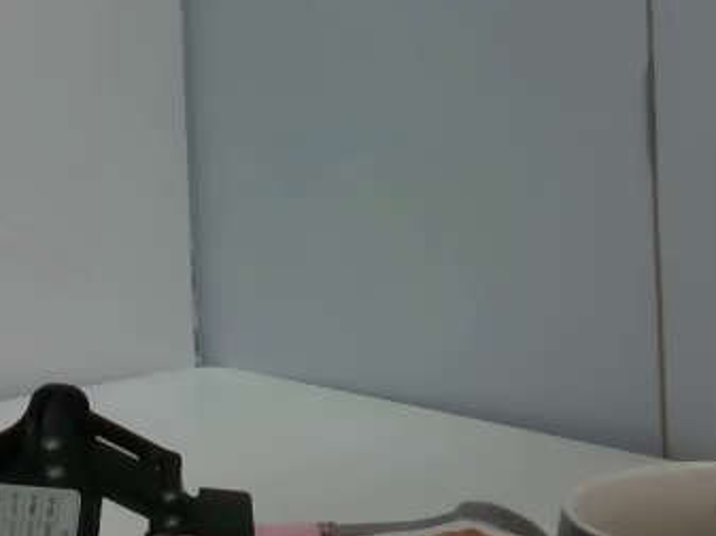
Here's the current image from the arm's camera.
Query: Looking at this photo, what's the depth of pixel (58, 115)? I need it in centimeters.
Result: 87.9 cm
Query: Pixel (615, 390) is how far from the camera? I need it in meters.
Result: 0.707 m
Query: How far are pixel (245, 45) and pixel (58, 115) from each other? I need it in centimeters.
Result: 14.0 cm
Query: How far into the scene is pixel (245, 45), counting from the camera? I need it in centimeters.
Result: 89.1 cm
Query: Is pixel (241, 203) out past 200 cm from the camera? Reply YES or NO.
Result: NO
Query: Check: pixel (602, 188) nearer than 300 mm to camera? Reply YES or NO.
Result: NO
